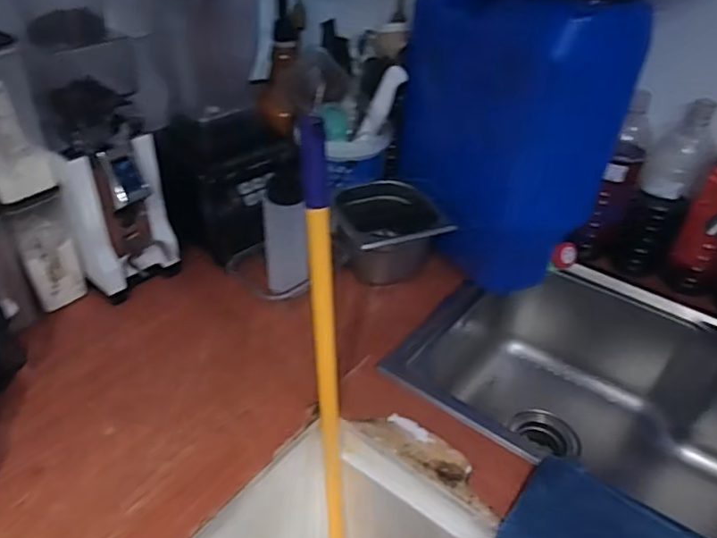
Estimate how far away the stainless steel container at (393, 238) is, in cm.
90.1
